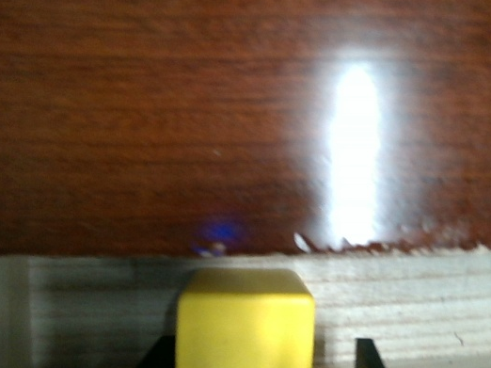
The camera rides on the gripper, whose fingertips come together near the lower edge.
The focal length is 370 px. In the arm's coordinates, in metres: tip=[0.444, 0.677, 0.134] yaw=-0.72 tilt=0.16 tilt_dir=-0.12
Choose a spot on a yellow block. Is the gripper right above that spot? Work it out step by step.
Yellow block: at (245, 321)
Spot straight below the gripper: (269, 352)
Gap right in the picture ~ -0.010 m
Gap up in the picture ~ 0.024 m
Picture right, in the arm's axes = (cos(yaw), sin(yaw)) = (cos(-0.72), sin(-0.72)) = (0.752, -0.659)
Picture up, in the arm's axes = (-sin(yaw), cos(yaw)) = (0.659, 0.752)
Move = gap right * picture right + gap up * picture up = -0.010 * (0.752, -0.659) + 0.024 * (0.659, 0.752) = (0.008, 0.025) m
Goal = tip + move = (0.444, 0.677) + (0.008, 0.025) = (0.452, 0.702) m
Length of the move = sqrt(0.008**2 + 0.025**2) = 0.026 m
Lined up (within 0.02 m)? 0.026 >= 0.02, so no
